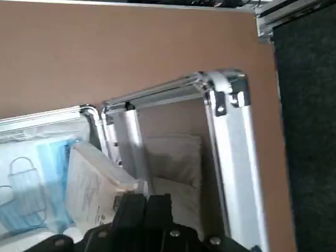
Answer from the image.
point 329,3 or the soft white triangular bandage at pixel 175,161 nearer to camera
soft white triangular bandage at pixel 175,161
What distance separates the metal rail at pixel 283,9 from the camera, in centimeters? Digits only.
50.4
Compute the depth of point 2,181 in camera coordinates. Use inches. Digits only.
9.0
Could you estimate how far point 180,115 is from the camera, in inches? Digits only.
7.8
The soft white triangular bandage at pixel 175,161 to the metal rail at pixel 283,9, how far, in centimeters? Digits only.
46.2
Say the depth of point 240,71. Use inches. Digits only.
5.6
